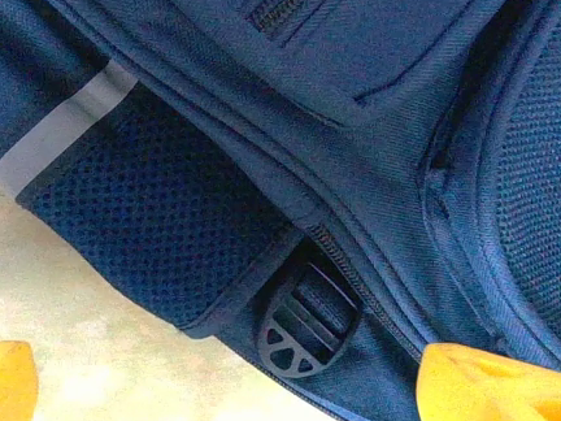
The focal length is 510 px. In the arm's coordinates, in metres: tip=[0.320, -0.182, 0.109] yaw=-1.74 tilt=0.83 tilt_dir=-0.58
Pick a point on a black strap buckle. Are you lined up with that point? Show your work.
Black strap buckle: at (304, 322)
Going straight down, the gripper lands at: (121, 317)
Gap right in the image ≈ 0.053 m
Gap up in the image ≈ 0.000 m
Image right, in the arm's axes = (cos(yaw), sin(yaw)) = (cos(-1.74), sin(-1.74)) = (-0.168, -0.986)
Image up, in the arm's axes = (-sin(yaw), cos(yaw)) = (0.986, -0.168)
Move = gap right × image right + gap up × image up = 0.053 × (-0.168, -0.986) + 0.000 × (0.986, -0.168) = (-0.009, -0.052) m
New position = tip + move = (0.320, -0.182) + (-0.009, -0.052) = (0.311, -0.234) m
Length of the move = √((-0.009)² + (-0.052)²) = 0.053 m
Lined up (within 0.02 m)? 0.053 ≥ 0.02, so no
